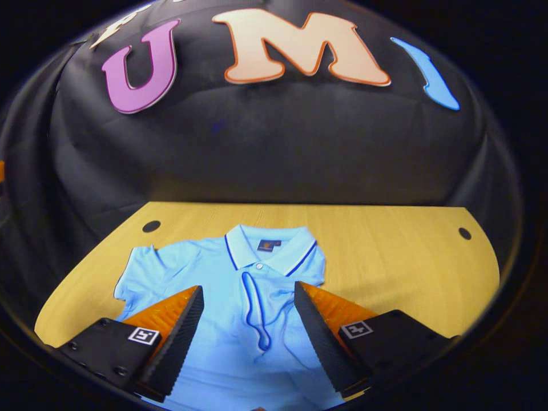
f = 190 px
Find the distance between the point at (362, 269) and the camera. 26.2 centimeters
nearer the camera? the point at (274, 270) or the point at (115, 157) The point at (274, 270)
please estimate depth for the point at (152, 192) 47.6 centimeters
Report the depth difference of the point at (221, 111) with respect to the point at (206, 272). 5.5 centimeters
